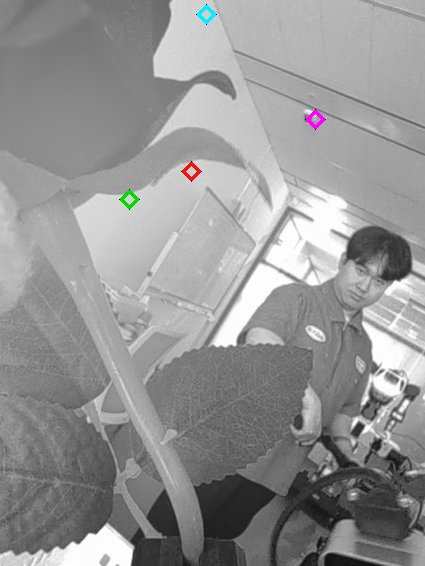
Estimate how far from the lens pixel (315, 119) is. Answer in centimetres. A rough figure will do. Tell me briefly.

387cm or so.

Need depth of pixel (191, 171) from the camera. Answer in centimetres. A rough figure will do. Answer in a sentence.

The depth is 387cm.

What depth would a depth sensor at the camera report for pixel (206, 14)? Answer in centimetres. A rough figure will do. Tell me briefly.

Maybe 311cm.

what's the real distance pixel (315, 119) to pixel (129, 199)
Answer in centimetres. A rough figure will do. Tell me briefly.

Looks like 167cm.

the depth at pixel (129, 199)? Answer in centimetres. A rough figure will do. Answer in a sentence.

I'd say 334cm.

